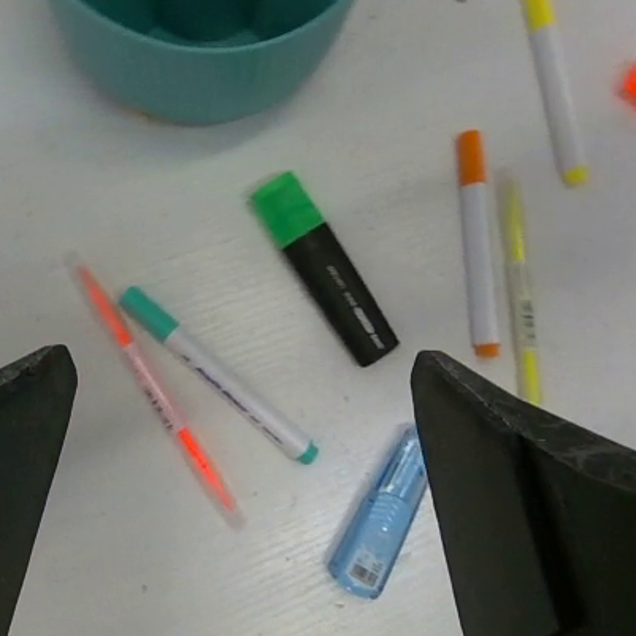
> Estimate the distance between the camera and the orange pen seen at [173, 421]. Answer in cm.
About 29.9 cm from the camera.
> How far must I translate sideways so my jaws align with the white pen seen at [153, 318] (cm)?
I'd say 4.9 cm to the left.
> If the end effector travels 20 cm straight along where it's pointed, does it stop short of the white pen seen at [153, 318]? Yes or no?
No.
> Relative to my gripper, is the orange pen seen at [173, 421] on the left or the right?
It's left for the orange pen seen at [173, 421].
